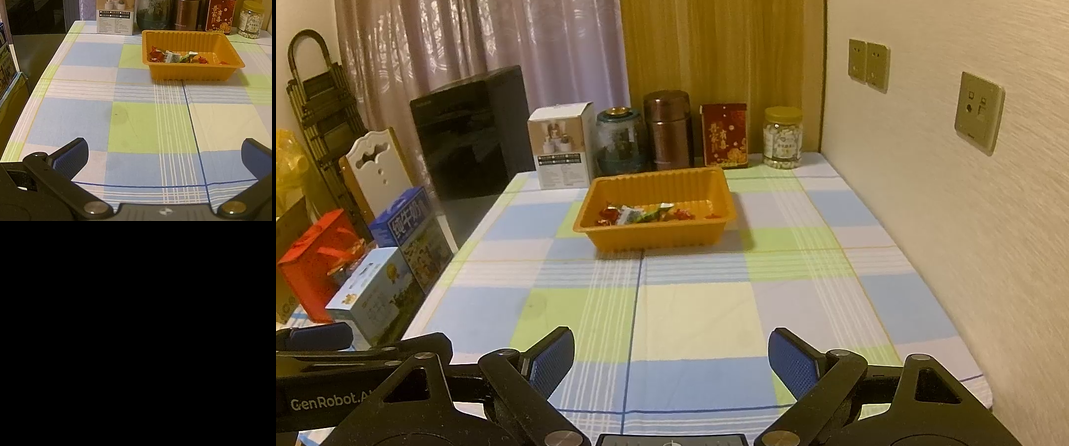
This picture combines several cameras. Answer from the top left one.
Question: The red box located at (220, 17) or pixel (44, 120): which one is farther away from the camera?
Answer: My answer is the red box located at (220, 17).

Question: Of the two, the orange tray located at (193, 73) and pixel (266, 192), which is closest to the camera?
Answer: The closer one is pixel (266, 192).

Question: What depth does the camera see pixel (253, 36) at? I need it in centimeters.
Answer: The depth is 82.6 centimeters.

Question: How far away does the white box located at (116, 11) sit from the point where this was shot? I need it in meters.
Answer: I'd estimate 0.755 meters.

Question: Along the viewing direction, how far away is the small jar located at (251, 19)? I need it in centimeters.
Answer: 78.6 centimeters or so.

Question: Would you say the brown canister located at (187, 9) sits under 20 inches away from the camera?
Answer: no

